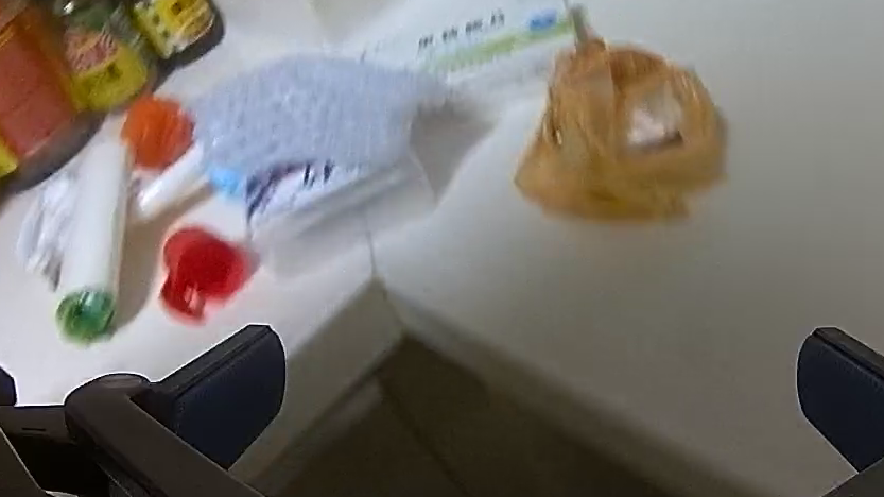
Turn this picture through a half turn: is the crumpled orange wrapper then on the left or right of it?
left
Should the camera pan right to bring the crumpled orange wrapper to the centre of the shot?
yes
